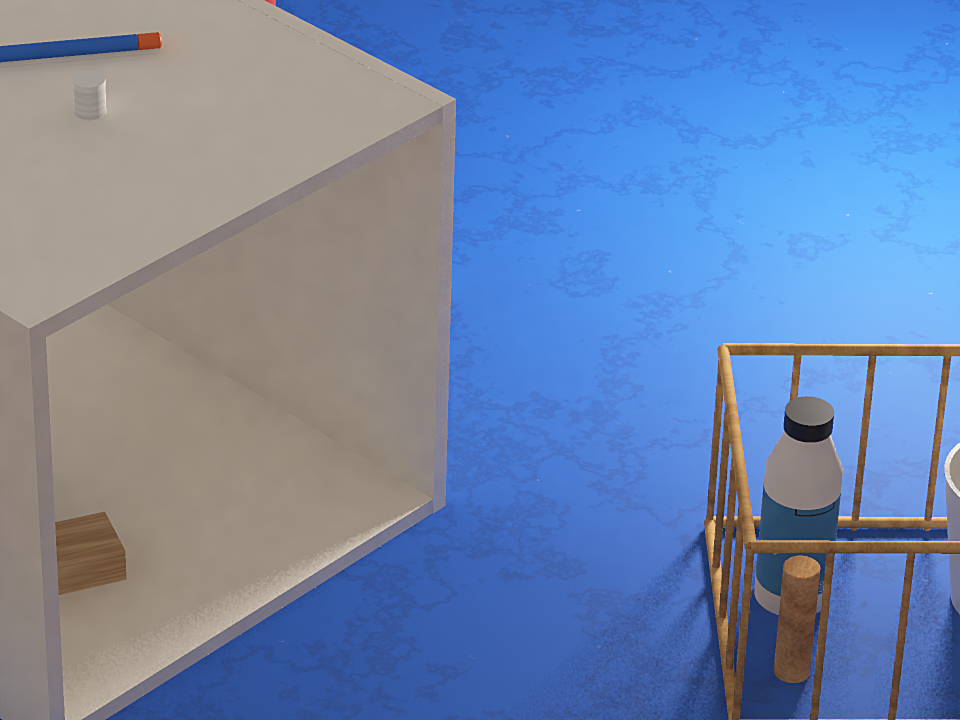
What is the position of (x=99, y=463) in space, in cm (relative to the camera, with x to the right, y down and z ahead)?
(-24.7, 6.7, 245.0)

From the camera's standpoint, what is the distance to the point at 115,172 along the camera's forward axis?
218.8cm

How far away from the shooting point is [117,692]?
2.266 m

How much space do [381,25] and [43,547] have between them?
2.903 feet

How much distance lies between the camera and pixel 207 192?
2.173 meters

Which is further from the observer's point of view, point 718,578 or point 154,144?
point 718,578

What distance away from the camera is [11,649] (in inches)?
87.30

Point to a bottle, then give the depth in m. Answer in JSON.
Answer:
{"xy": [799, 494], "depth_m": 2.302}

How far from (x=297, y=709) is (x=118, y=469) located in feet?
0.828

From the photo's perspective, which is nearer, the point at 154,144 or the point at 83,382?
the point at 154,144

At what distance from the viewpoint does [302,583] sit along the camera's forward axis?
2358 millimetres

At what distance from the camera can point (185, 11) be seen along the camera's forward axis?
233.9 centimetres

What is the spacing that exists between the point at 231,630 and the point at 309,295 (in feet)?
0.779

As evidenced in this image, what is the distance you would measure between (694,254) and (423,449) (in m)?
0.357

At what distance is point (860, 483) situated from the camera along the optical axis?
240.9cm

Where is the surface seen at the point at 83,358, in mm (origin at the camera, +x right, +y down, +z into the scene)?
(-267, -1, 2544)

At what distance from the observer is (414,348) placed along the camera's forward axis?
237.5cm
